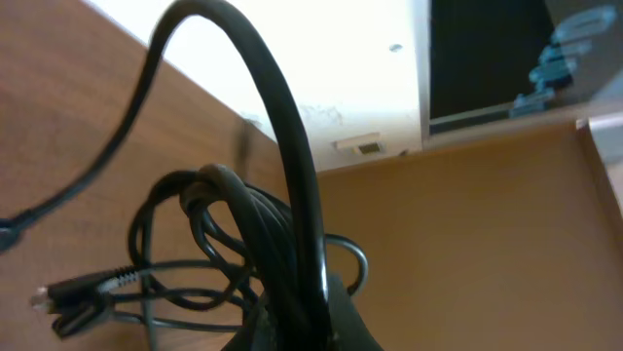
Question: Of the spot at x=122, y=101 and the spot at x=298, y=62, which has the smaller depth?
Answer: spot at x=122, y=101

Question: Find how much deeper the spot at x=505, y=81 is than the spot at x=233, y=148 in this image. [centimetres] Digits only.
Answer: 10.0

Question: I'm wondering how far the spot at x=298, y=62 is from the spot at x=603, y=297. [centimetres] Digits only.
Answer: 90.3

Question: Which has the lower depth value, the spot at x=603, y=297 or the spot at x=338, y=170?
Answer: spot at x=603, y=297

Question: what's the real distance the spot at x=338, y=170 to the spot at x=505, y=81
[centimetres] Digits only.
Answer: 55.9

Question: please estimate depth for the spot at x=18, y=97
[centimetres] Digits only.
Answer: 28.5

Question: Could you tell me how far apart the spot at x=233, y=148 and the spot at x=122, y=101 really are? [centimetres] Digits only.
Answer: 24.4

